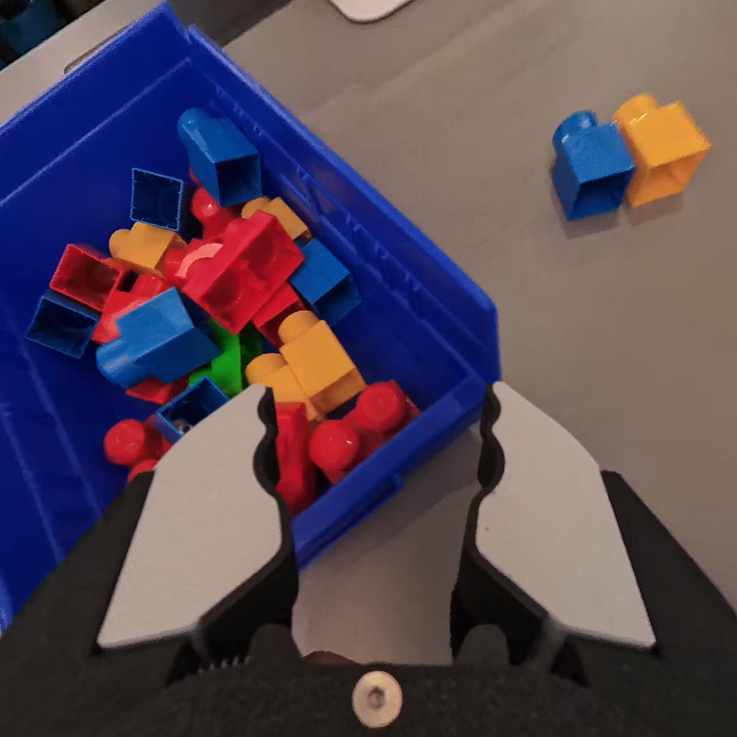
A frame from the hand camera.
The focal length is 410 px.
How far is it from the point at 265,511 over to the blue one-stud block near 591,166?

It's about 26.5 centimeters.

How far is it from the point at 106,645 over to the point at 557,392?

It's about 22.9 centimeters.

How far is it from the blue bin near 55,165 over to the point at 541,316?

It's about 31.9 centimeters.

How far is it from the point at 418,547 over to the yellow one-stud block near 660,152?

It's about 25.8 centimeters.

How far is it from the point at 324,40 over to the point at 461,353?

It's about 35.1 centimeters.

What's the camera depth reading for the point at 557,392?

It's 22.9 centimeters away.

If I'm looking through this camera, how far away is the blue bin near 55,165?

Somewhere near 28.4 centimeters.

